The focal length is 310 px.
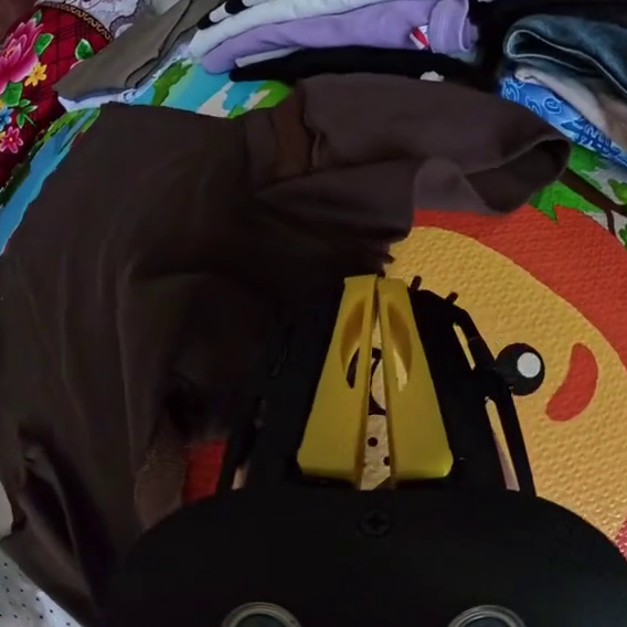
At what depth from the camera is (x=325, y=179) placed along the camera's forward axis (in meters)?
0.18

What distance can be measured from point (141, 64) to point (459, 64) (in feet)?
1.59

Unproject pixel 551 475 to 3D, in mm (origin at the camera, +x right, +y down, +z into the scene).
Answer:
(119, 90, 119)

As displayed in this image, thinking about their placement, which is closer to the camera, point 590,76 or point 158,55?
point 590,76

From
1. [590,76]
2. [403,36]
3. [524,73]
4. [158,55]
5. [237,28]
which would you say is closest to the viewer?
[590,76]

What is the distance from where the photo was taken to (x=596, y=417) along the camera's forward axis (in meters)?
0.12

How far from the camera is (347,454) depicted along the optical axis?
6.4 centimetres

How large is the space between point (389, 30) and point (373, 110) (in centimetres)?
8.5

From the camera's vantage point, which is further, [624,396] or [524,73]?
[524,73]

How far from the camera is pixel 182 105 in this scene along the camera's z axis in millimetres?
343

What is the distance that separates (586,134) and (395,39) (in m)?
0.18

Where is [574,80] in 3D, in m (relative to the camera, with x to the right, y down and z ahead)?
(0.178, -0.165, 0.124)

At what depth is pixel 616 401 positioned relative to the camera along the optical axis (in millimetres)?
115

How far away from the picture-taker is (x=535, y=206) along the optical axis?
6.66 inches

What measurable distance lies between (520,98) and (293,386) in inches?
10.34

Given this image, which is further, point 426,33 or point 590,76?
point 426,33

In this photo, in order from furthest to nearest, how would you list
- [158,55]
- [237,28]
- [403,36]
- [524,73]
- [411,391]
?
[158,55] → [237,28] → [403,36] → [524,73] → [411,391]

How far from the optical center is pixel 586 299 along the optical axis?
0.14m

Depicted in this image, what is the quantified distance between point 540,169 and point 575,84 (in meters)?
0.07

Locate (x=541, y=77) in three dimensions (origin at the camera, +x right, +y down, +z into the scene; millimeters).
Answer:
(160, -172, 141)

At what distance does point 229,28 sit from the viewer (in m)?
0.27

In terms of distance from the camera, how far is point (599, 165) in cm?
16.2

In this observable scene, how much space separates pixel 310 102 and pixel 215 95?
192mm
